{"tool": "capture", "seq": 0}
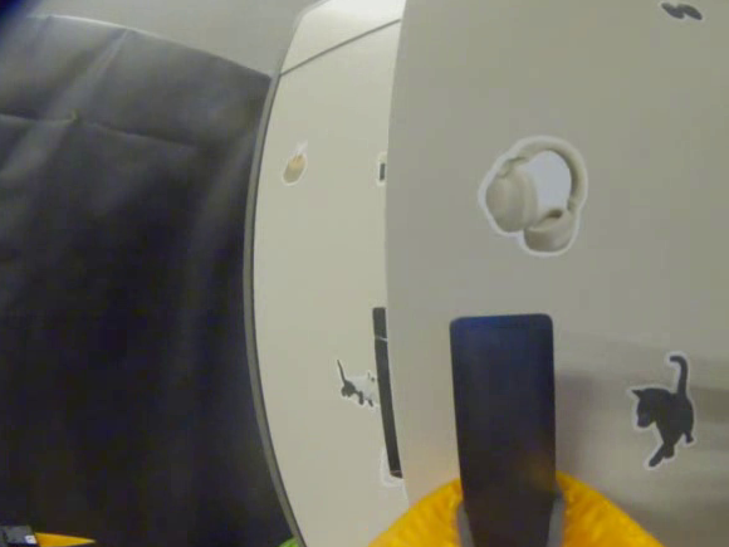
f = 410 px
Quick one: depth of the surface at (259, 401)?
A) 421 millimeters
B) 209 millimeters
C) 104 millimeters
A)
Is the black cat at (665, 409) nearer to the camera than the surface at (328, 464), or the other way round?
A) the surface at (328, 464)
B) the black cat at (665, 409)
B)
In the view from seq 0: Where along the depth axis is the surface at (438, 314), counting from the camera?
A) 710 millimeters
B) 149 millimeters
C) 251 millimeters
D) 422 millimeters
B)
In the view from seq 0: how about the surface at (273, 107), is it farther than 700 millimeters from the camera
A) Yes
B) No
B)
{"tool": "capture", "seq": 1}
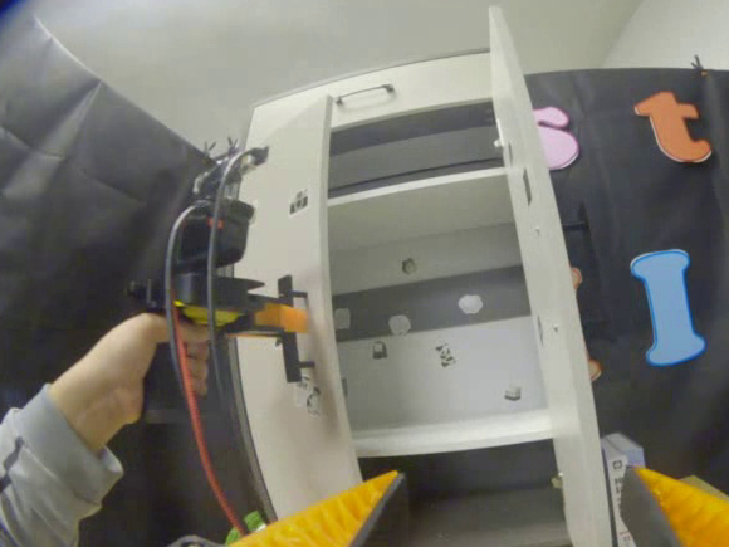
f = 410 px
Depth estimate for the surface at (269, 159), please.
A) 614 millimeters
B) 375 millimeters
A)
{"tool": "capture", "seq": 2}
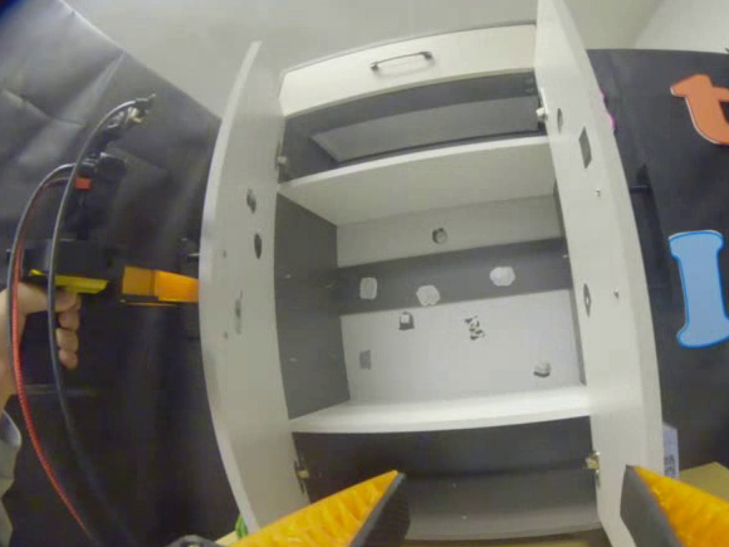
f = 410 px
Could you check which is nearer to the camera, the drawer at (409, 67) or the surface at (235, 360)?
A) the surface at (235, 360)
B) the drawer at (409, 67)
A)
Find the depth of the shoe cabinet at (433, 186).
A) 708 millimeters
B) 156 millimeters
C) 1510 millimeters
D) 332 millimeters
A)
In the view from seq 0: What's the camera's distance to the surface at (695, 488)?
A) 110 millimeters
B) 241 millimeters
A)
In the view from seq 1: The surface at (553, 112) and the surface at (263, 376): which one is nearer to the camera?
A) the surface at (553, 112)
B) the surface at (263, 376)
B)
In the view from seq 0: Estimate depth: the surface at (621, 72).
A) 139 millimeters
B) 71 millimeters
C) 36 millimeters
A)
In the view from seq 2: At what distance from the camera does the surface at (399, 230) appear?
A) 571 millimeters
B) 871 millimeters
B)
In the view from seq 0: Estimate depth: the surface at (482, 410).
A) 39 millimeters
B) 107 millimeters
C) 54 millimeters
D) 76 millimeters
B)
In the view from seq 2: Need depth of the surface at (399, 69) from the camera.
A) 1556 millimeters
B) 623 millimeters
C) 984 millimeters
B)
